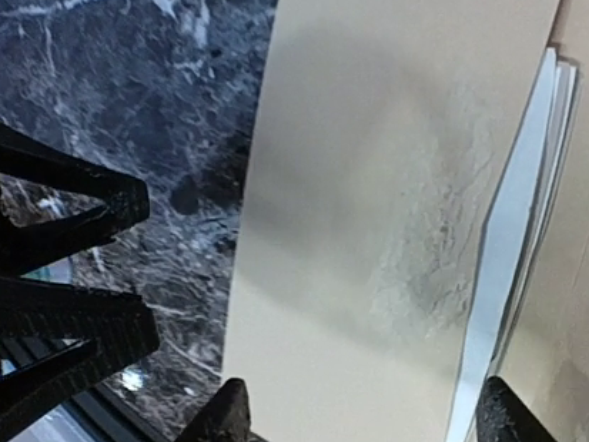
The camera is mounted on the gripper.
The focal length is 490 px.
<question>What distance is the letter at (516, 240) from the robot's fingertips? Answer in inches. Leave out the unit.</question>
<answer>2.3</answer>
